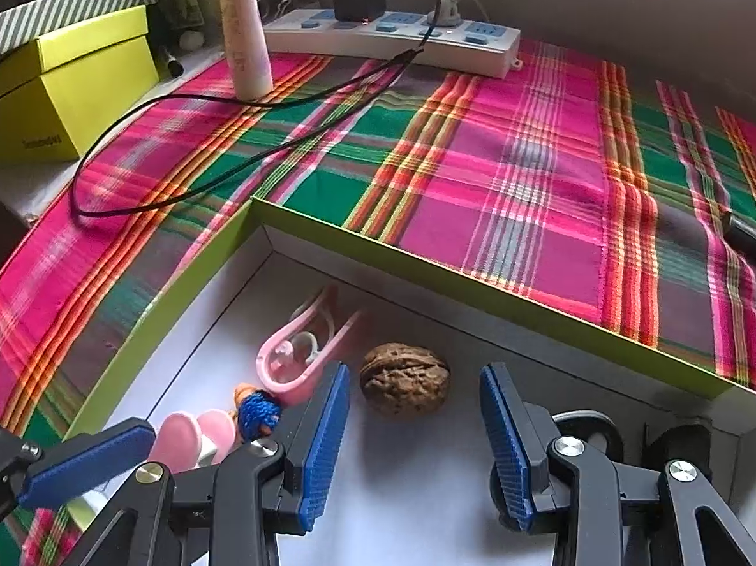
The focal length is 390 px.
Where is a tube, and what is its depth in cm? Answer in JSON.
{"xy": [242, 23], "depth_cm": 22.3}
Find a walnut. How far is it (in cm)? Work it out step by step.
Location: (405, 382)
Edges: (360, 373), (447, 390)
Span in pixels = √((447 − 360)² + (390 − 373)²) = 89 px
Actual span ≈ 2.8 cm
Depth = focal length × actual span / span in pixels = 390 × 2.8 / 89 = 12.3 cm
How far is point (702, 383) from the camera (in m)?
0.11
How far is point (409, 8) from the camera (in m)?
0.43
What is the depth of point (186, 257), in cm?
18.1
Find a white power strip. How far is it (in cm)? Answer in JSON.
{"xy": [483, 49], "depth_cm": 27.2}
